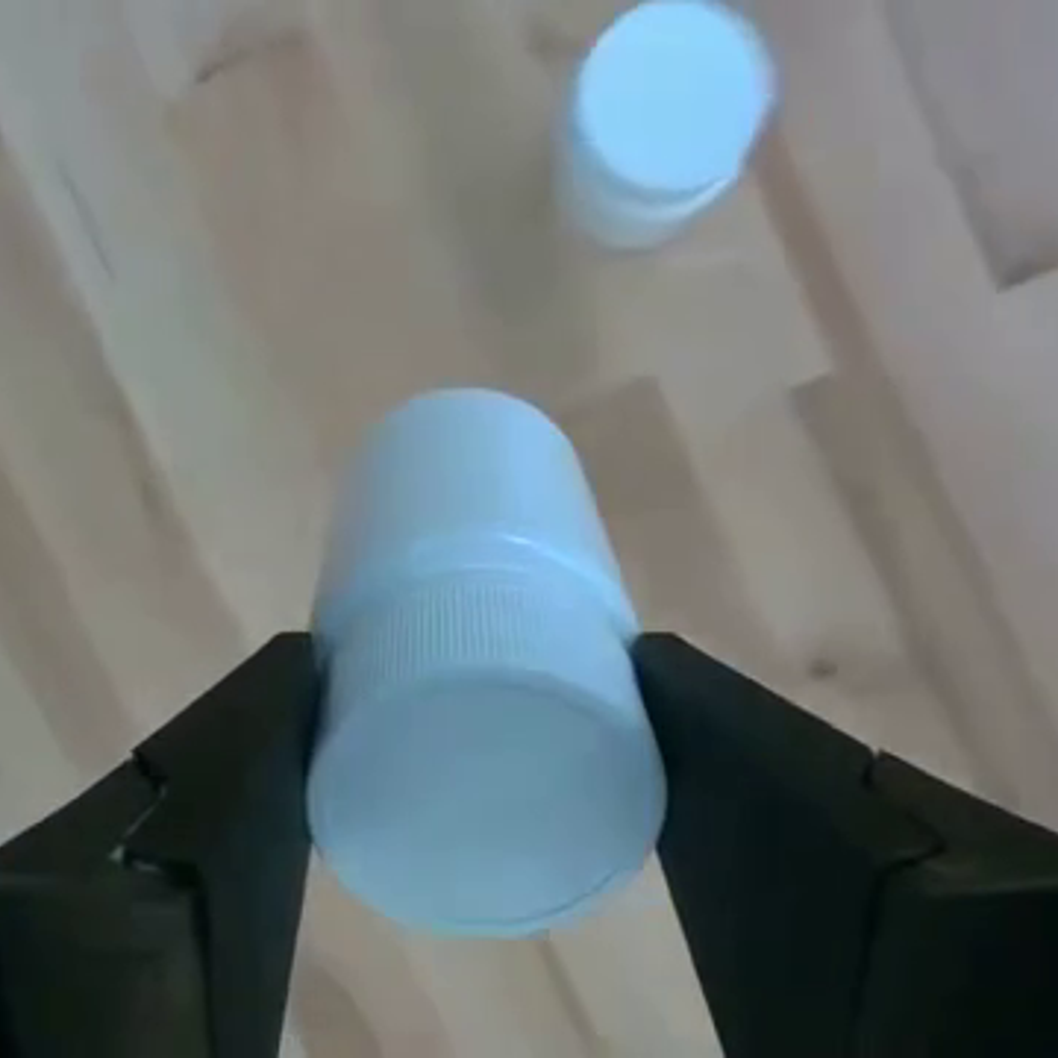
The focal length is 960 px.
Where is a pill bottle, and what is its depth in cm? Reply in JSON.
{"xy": [480, 706], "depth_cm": 8.7}
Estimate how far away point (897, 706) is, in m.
0.259
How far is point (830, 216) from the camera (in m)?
0.244
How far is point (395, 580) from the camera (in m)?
0.101
